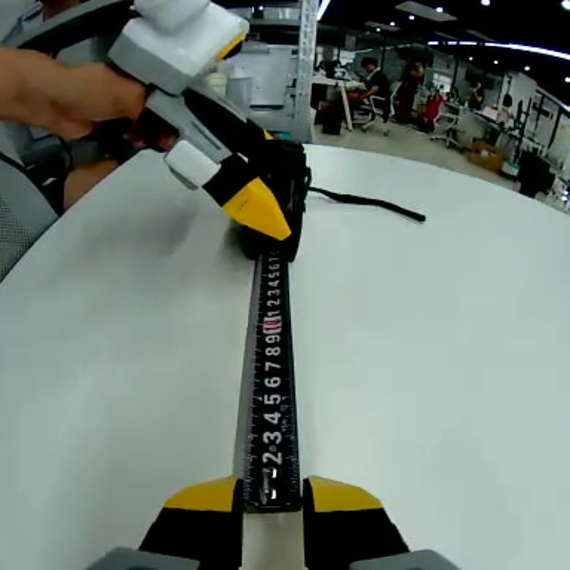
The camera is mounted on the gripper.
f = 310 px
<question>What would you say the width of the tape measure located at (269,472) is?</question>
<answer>2 cm</answer>
